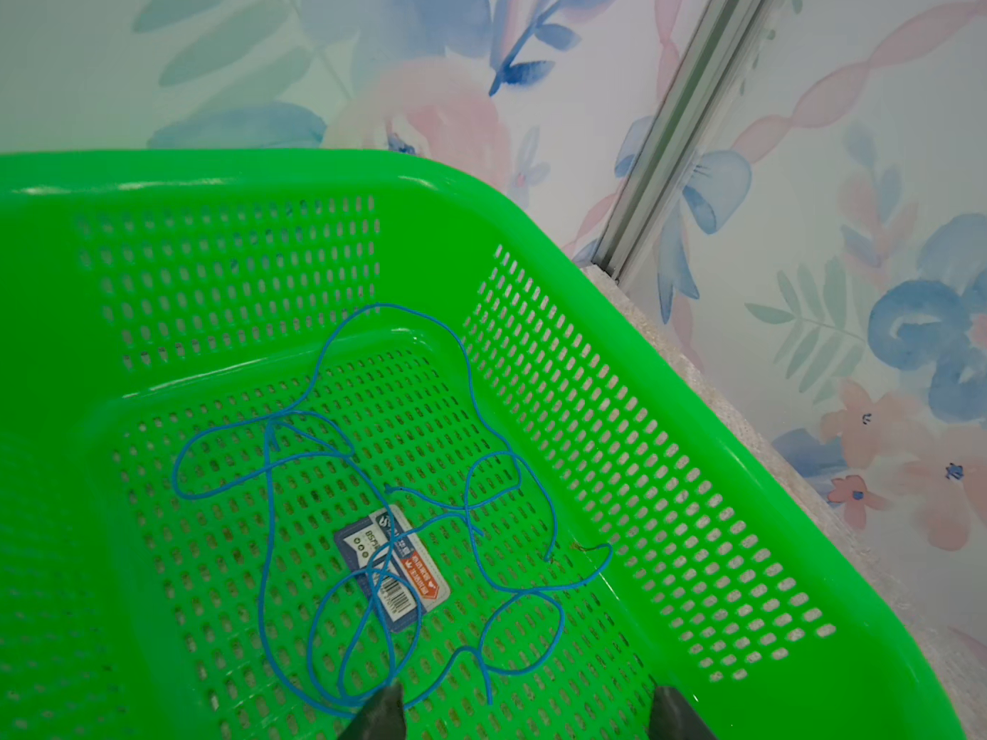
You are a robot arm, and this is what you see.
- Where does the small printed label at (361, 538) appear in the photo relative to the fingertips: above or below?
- The small printed label at (361, 538) appears above the fingertips in the photo.
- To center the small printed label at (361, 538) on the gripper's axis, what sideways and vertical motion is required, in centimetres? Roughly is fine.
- To line the gripper up with the small printed label at (361, 538) in its own frame, it should move 8 centimetres left and 6 centimetres down.
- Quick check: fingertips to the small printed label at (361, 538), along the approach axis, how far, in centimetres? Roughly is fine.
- The forward distance from the fingertips along the gripper's pointing direction to the small printed label at (361, 538) is 13 centimetres.
